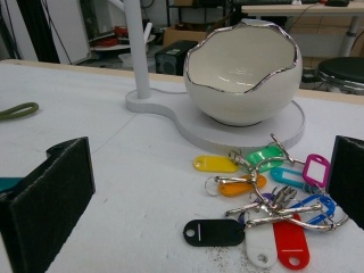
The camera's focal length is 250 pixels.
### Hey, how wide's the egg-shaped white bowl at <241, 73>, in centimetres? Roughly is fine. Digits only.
13

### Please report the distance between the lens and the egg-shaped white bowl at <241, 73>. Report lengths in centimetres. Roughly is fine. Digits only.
33

